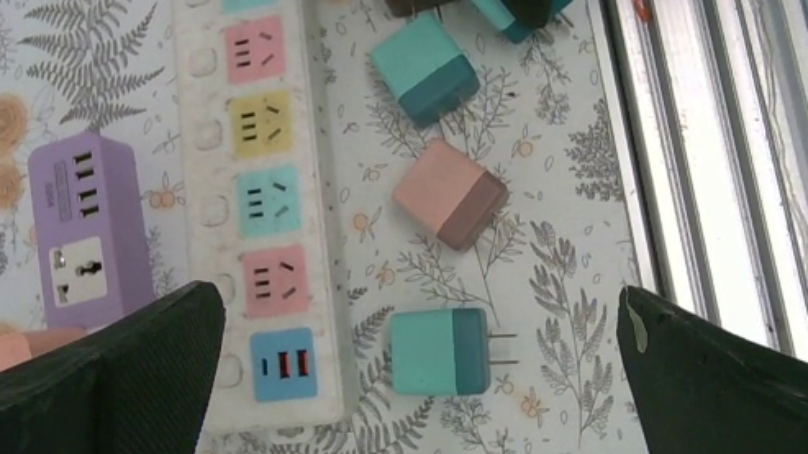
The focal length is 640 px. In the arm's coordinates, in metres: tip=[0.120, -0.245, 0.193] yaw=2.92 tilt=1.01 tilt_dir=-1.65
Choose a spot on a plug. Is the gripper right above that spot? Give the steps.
Plug: pixel (420, 61)
Going straight down, the gripper lands at: (502, 296)
Error right in the image ≈ -0.037 m
Error up in the image ≈ 0.120 m
Image right, in the arm's axes = (cos(yaw), sin(yaw)) = (cos(2.92), sin(2.92)) = (-0.976, 0.220)
Image up, in the arm's axes = (-sin(yaw), cos(yaw)) = (-0.220, -0.976)
Move = error right × image right + error up × image up = -0.037 × (-0.976, 0.220) + 0.120 × (-0.220, -0.976) = (0.010, -0.125) m
Goal = tip + move = (0.120, -0.245) + (0.010, -0.125) = (0.130, -0.370) m
Length of the move = √(0.010² + (-0.125)²) = 0.125 m
Lined up (within 0.02 m)? 0.125 ≥ 0.02, so no
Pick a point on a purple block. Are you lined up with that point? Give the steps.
Purple block: pixel (95, 269)
Going straight down, the gripper lands at: (502, 296)
Error right in the image ≈ -0.219 m
Error up in the image ≈ 0.014 m
Image right, in the arm's axes = (cos(yaw), sin(yaw)) = (cos(2.92), sin(2.92)) = (-0.976, 0.220)
Image up, in the arm's axes = (-sin(yaw), cos(yaw)) = (-0.220, -0.976)
Move = error right × image right + error up × image up = -0.219 × (-0.976, 0.220) + 0.014 × (-0.220, -0.976) = (0.211, -0.062) m
Goal = tip + move = (0.120, -0.245) + (0.211, -0.062) = (0.331, -0.307) m
Length of the move = √(0.211² + (-0.062)²) = 0.220 m
Lined up (within 0.02 m)? 0.220 ≥ 0.02, so no
